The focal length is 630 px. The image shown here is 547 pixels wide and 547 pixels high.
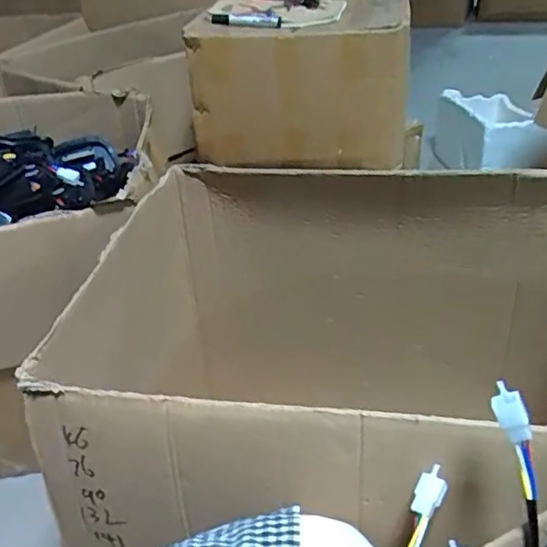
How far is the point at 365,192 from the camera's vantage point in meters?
0.861

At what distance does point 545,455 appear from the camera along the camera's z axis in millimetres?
452

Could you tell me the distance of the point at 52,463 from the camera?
1.816 ft

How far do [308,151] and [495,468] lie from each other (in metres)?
0.779

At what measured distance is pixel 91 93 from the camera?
125.1cm

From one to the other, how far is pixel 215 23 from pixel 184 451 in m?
0.902

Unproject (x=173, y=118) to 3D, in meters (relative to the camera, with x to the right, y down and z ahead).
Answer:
(-0.241, -0.375, 1.512)

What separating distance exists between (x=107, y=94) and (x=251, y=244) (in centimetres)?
50.9

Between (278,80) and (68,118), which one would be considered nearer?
(278,80)

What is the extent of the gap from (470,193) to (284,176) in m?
0.247

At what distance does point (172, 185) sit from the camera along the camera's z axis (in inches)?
35.55

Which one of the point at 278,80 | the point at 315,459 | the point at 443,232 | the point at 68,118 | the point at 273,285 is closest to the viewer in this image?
the point at 315,459

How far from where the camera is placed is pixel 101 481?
0.550m

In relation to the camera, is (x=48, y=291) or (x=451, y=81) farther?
(x=451, y=81)

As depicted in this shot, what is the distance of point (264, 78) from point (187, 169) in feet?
0.987

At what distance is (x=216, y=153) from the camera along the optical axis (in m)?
1.175

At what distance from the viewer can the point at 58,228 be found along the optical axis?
0.789 m

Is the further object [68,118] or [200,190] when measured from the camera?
[68,118]

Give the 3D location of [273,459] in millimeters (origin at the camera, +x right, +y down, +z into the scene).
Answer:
(0, 153, 510)

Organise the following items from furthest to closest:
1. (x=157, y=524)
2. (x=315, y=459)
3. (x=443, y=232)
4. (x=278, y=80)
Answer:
(x=278, y=80)
(x=443, y=232)
(x=157, y=524)
(x=315, y=459)

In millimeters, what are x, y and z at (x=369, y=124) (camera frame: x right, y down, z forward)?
(170, -264, 1122)

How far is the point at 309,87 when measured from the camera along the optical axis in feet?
3.524

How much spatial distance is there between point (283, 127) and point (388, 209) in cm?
34.5
